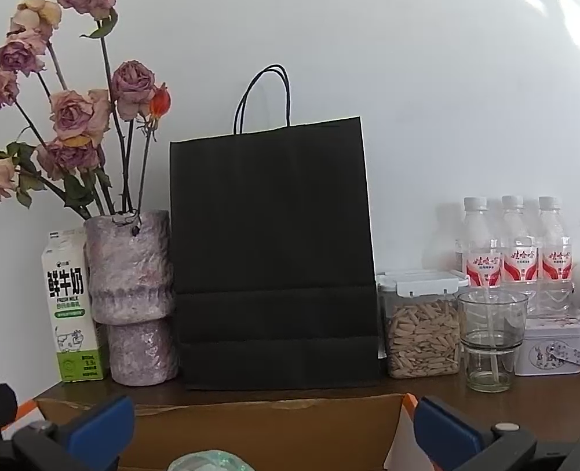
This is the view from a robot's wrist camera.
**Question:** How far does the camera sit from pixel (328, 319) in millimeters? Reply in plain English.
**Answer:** About 513mm from the camera.

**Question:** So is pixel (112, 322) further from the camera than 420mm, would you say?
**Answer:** Yep

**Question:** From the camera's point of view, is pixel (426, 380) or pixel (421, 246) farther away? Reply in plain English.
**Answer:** Pixel (421, 246) sits farther back.

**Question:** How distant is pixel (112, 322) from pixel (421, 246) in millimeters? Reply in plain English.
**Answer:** About 449mm apart.

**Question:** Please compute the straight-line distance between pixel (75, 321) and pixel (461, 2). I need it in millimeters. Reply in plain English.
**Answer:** Straight line: 784mm.

